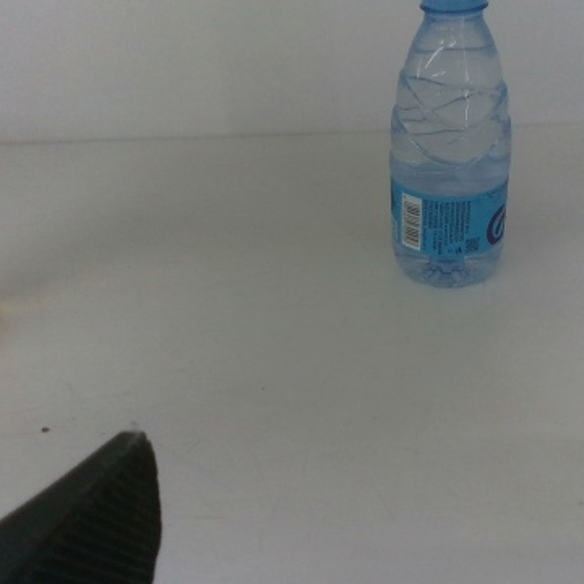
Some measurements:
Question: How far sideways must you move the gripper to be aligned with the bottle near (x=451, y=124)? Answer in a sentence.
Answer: The lateral shift required before the jaws line up with the bottle near (x=451, y=124) is 0.046 m to the right.

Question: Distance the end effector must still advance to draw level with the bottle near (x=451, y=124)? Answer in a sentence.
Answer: The remaining forward travel before the fingers are even with the bottle near (x=451, y=124) is 0.271 m.

